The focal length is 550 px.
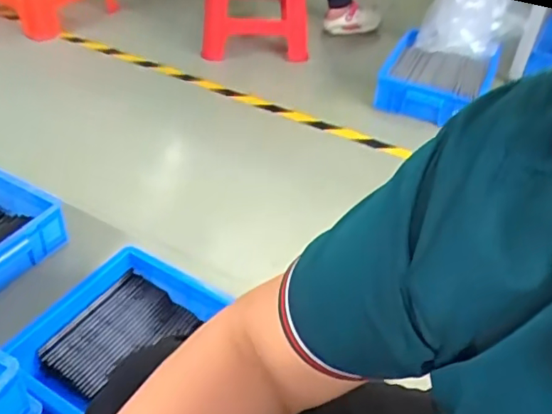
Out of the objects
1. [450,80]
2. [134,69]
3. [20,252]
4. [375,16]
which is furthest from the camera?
[134,69]

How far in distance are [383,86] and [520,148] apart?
1.262 metres

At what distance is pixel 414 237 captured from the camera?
10.71 inches

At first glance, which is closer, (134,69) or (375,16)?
(375,16)

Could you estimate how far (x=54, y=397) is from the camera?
0.810 metres

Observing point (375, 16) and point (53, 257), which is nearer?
point (53, 257)

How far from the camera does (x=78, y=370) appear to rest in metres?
0.937

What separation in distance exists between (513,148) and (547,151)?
13 millimetres

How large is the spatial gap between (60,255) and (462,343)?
3.915 feet

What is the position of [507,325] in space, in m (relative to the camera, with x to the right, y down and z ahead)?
(0.099, 0.050, 0.233)

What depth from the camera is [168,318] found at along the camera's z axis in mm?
1050

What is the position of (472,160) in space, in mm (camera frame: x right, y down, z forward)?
(87, -21, 242)

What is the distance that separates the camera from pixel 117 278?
3.431ft

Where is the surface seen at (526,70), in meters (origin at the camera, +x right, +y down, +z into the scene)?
(0.754, -0.412, 1.642)

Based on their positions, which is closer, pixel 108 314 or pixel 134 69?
pixel 108 314

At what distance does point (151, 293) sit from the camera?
106.4 cm

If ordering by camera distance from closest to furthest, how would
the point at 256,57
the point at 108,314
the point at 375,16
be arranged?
1. the point at 108,314
2. the point at 375,16
3. the point at 256,57

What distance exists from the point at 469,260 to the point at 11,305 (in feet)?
4.282

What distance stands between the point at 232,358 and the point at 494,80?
142.3 cm

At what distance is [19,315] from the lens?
52.62 inches

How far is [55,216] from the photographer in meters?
1.184

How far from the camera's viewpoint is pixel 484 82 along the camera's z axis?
152.9 cm

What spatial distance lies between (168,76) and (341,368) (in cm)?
186.2
